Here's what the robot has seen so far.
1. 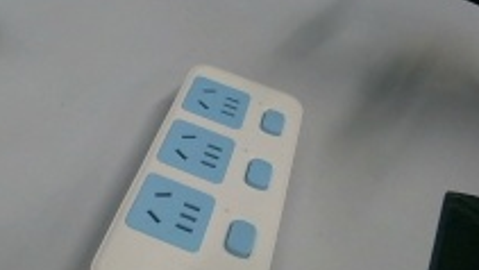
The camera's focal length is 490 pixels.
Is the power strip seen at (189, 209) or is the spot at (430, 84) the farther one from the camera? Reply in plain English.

It would be the spot at (430, 84).

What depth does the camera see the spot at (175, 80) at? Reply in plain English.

Depth: 33.2 centimetres.

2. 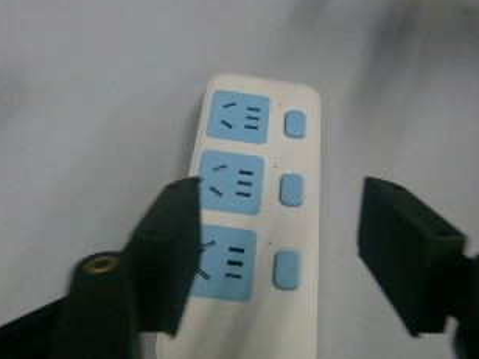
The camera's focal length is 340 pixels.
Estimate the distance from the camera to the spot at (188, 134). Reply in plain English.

Its depth is about 22.4 centimetres.

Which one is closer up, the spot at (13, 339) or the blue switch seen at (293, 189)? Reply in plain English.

The spot at (13, 339).

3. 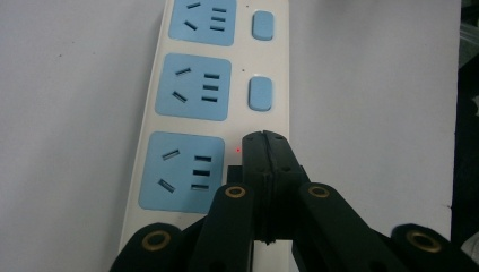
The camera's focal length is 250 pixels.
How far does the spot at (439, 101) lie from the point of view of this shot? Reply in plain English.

Approximately 17.4 centimetres.

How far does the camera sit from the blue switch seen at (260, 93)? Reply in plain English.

The blue switch seen at (260, 93) sits about 12.3 centimetres away.

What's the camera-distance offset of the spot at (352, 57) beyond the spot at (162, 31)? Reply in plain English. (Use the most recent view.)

It's 4.7 centimetres farther away.

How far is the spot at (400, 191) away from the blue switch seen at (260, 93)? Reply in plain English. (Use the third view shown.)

Approximately 10.9 centimetres.

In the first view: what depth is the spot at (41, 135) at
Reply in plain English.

Its depth is about 26.5 centimetres.

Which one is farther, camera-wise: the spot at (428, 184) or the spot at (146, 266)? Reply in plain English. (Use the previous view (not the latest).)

The spot at (428, 184) is farther.

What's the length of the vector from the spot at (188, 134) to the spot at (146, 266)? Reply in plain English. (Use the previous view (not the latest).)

Estimated: 16.2 centimetres.

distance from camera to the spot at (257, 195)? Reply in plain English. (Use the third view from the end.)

I'd estimate 24.2 centimetres.

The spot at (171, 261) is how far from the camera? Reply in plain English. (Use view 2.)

The depth is 7.2 centimetres.

